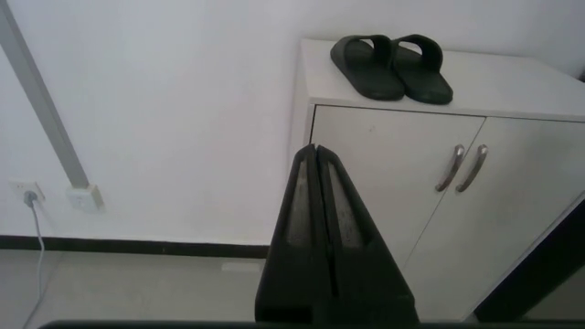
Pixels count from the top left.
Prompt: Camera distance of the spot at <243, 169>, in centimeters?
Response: about 70.9 cm

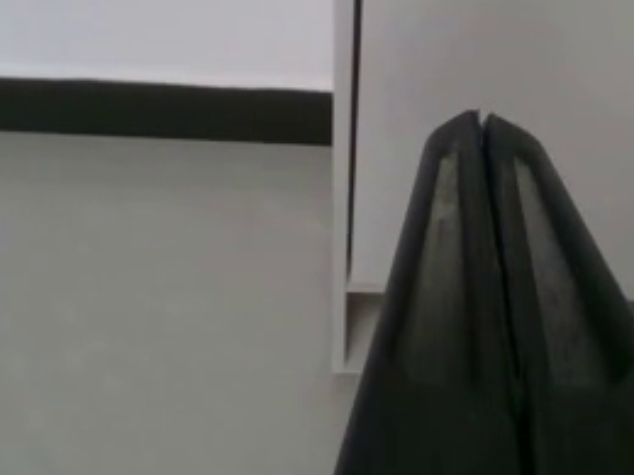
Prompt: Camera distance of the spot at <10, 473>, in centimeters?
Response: about 54.9 cm

